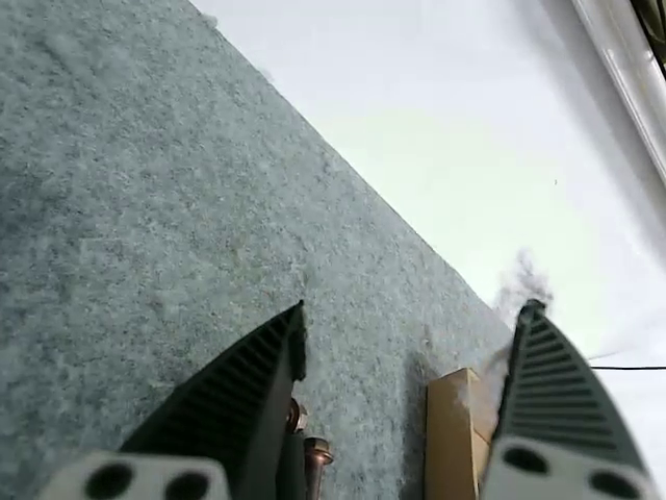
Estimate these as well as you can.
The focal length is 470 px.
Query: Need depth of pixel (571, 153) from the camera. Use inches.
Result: 19.2 in.
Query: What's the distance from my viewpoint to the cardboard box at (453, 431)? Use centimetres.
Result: 35.2 cm.
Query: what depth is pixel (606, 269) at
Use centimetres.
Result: 59.7 cm.
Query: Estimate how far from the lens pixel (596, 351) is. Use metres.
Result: 0.710 m.
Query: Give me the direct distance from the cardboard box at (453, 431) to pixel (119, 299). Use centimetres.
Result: 25.8 cm.
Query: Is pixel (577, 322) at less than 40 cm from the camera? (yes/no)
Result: No.
